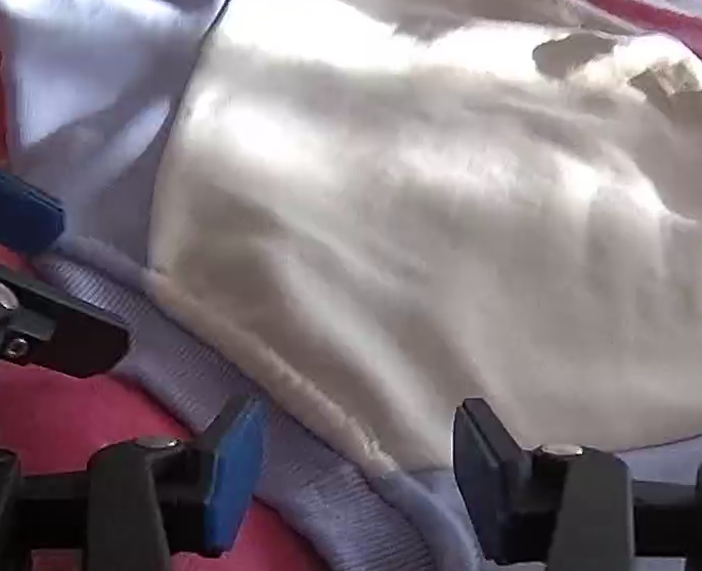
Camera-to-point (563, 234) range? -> 265 mm
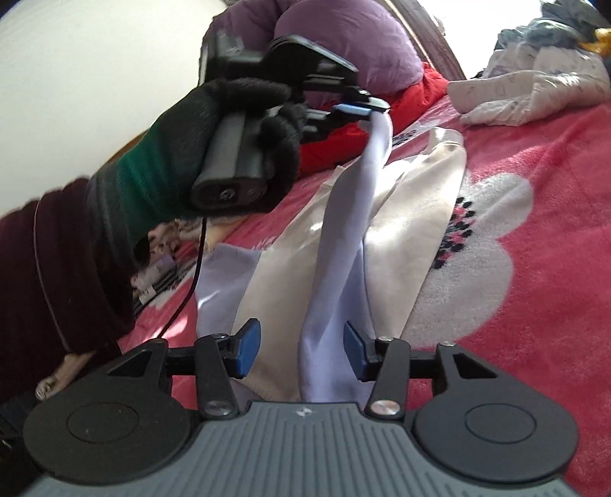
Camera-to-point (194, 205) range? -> 162 mm
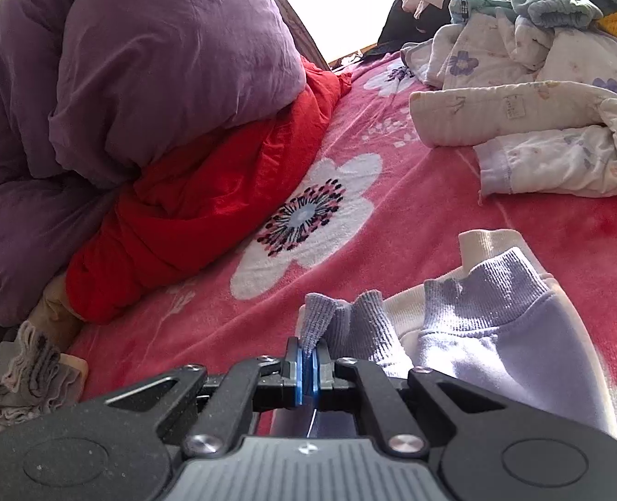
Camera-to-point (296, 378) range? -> 96 mm
